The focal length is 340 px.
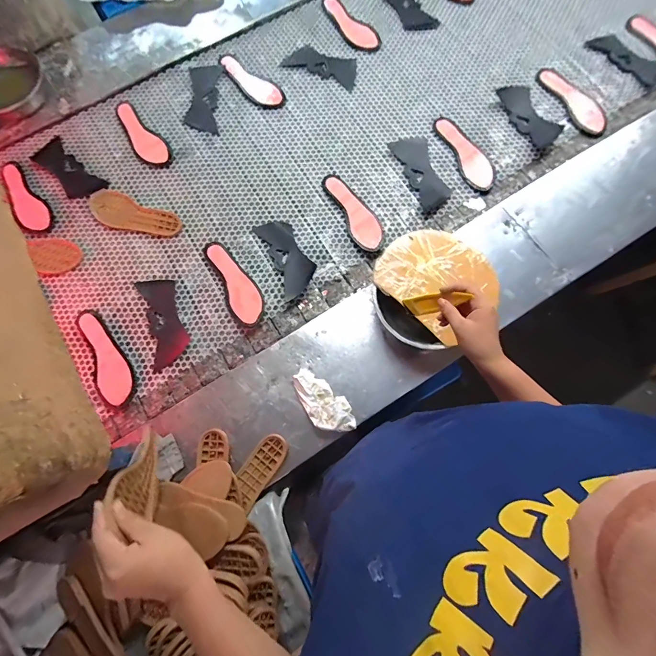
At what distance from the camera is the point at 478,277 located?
2.235 feet

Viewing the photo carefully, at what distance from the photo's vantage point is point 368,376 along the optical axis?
708 millimetres

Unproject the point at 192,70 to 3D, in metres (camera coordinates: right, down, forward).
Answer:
(-0.374, -0.712, 0.945)

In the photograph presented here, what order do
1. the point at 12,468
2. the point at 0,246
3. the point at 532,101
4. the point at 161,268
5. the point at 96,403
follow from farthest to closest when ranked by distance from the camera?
1. the point at 532,101
2. the point at 161,268
3. the point at 96,403
4. the point at 0,246
5. the point at 12,468

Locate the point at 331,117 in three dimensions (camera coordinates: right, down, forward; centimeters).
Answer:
(0.8, -56.2, 91.1)

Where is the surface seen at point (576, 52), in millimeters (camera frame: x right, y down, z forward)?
(686, -760, 944)

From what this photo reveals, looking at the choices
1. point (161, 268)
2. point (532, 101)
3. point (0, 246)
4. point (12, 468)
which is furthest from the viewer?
point (532, 101)

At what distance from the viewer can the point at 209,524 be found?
57.7 centimetres

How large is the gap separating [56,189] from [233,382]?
683mm

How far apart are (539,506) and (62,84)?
4.415ft

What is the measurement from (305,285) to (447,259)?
0.31 metres

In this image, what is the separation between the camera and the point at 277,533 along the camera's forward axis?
621 mm

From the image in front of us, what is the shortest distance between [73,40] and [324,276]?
992mm

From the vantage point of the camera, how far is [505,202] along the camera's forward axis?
797mm

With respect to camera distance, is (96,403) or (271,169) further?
(271,169)

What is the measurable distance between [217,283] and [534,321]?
142.6 centimetres

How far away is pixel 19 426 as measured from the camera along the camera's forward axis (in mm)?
456

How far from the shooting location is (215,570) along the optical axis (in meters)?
0.56

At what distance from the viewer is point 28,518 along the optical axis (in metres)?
0.53

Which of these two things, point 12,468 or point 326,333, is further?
point 326,333

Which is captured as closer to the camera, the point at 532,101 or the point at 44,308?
the point at 44,308

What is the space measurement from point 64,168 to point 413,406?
1.09 meters

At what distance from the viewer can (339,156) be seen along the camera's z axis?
2.896 ft
